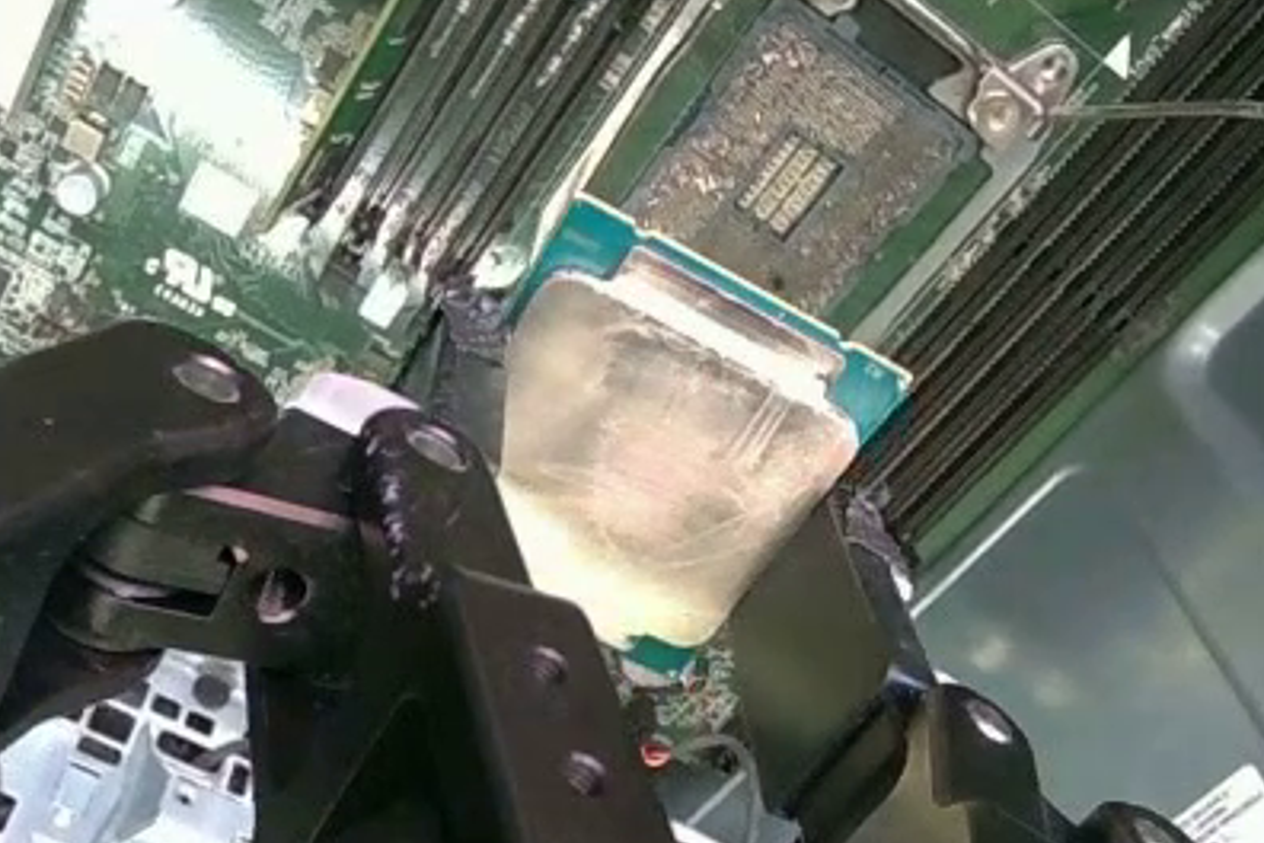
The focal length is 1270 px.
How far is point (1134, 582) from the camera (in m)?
0.25
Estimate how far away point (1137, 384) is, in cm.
27.9
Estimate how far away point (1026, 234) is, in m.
0.26
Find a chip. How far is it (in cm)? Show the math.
Pixel: (671, 435)
Edges: (506, 360), (794, 527)
Apparent span = √((794 - 506)² + (527 - 360)²) = 333 px
True span ≈ 4.0 cm
Depth = focal length × true span / apparent span = 1270 × 4.0 / 333 = 15.3 cm
